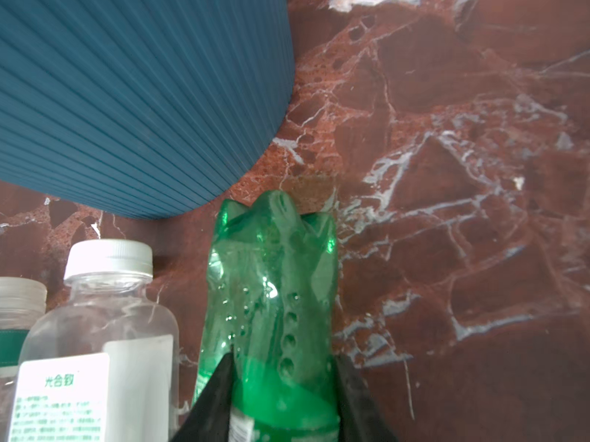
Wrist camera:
Between point (218, 137) and point (45, 49), the greater distance from the camera belongs to point (218, 137).
Point (181, 131) sits 110 mm from the camera.
The camera depth at point (527, 371) is 108 mm.
Between point (451, 328) and point (23, 84), the one closer to the camera is point (23, 84).
In this image, the depth of point (210, 322) is roughly 90 mm.
A straight line from point (45, 49) to point (527, 371) would be 198 mm long.
